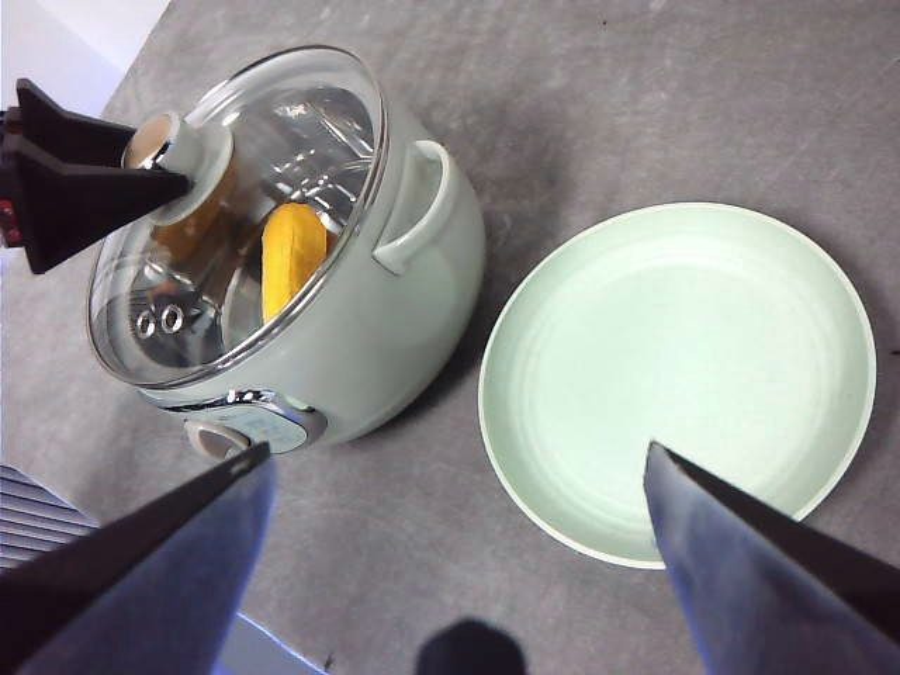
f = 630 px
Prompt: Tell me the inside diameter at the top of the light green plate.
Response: approximately 19 centimeters

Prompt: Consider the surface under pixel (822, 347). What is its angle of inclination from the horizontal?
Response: approximately 24 deg

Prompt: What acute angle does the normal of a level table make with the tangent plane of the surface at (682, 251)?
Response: approximately 57 deg

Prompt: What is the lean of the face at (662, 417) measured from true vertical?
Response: approximately 89 deg

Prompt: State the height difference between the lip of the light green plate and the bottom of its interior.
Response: approximately 2 centimeters

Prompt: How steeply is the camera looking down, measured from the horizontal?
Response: approximately 50 deg

